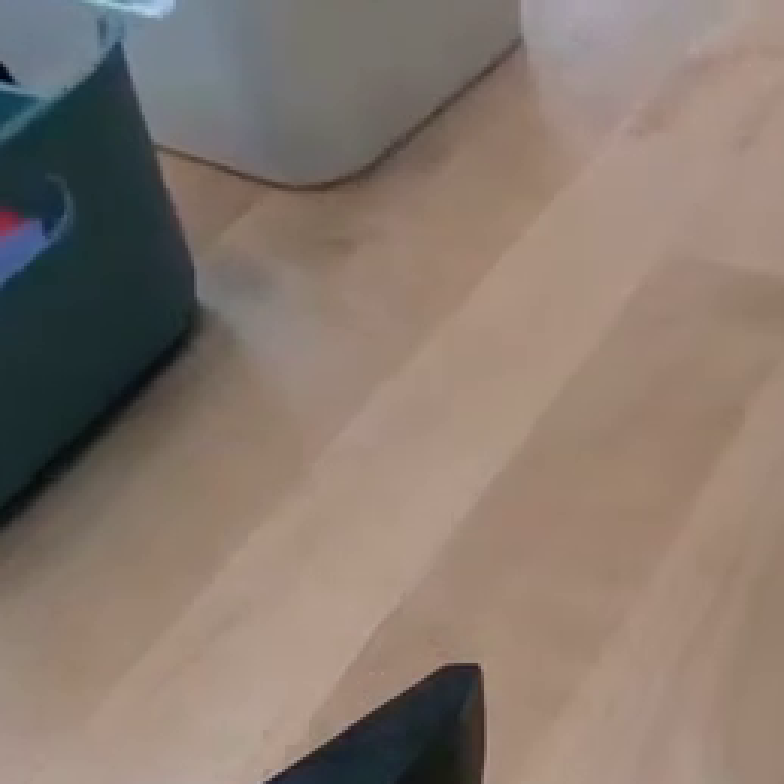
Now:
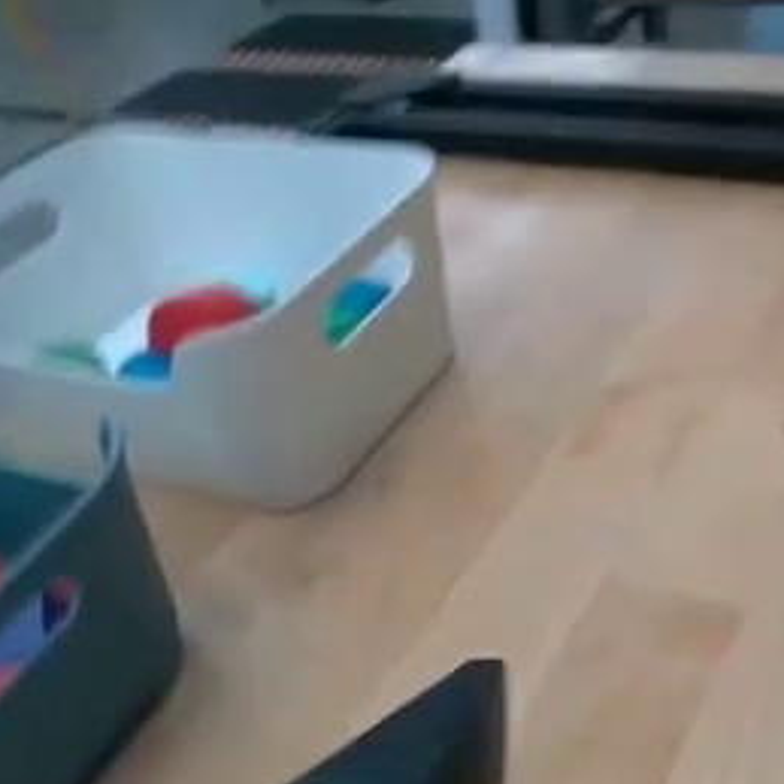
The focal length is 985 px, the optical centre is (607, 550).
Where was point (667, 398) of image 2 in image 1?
[754, 78]
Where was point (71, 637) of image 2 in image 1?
[63, 251]
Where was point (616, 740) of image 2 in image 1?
[665, 413]
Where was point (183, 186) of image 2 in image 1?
out of view
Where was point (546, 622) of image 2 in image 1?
[597, 296]
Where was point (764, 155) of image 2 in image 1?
out of view
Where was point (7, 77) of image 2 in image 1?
out of view
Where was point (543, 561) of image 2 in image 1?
[599, 237]
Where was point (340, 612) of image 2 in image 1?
[371, 282]
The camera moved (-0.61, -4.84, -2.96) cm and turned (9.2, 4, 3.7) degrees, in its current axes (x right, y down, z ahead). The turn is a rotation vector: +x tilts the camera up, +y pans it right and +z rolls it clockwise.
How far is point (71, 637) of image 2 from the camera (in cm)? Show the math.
Match in image 1: (63, 251)
Lens distortion: small
Corrected for the turn = (63, 251) rotated by (-9.2, -4, -3.7) degrees = (-24, 446)
Shift in y = 446 - 637 = -191 px
Pixels from centre = 446 - 550 = -104 px
Depth = (focal length * move down - pixels from centre * move ahead) / shift = (985 * (-4.84) - (-104) * (-2.96)) / (-191) = (-4767.4 - 307.84) / (-191) = -5075.24 / (-191) = 26.6 cm
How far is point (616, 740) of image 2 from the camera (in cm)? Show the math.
Match in image 1: (665, 413)
Lens distortion: small
Corrected for the turn = (665, 413) rotated by (-9.2, -4, -3.7) degrees = (592, 571)
Shift in y = 571 - 740 = -169 px
Pixels from centre = 571 - 550 = 21 px
Depth = (focal length * move down - pixels from centre * move ahead) / shift = (985 * (-4.84) - 21 * (-2.96)) / (-169) = (-4767.4 - (-62.16)) / (-169) = -4705.24 / (-169) = 27.8 cm
